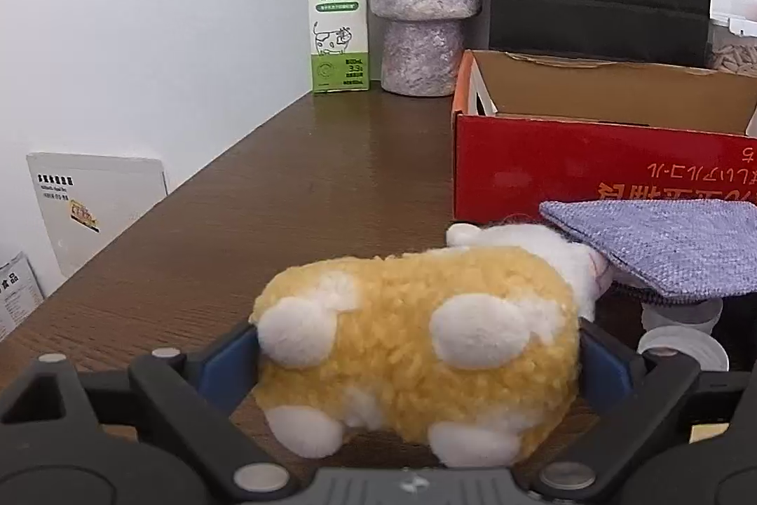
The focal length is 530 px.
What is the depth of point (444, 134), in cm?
48.7
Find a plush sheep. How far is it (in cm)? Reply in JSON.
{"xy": [421, 347], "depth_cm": 12.0}
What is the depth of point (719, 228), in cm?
21.2
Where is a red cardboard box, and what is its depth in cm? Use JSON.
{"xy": [659, 175], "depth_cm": 29.0}
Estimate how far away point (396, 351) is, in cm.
12.1
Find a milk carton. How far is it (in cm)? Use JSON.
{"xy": [338, 0], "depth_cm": 59.7}
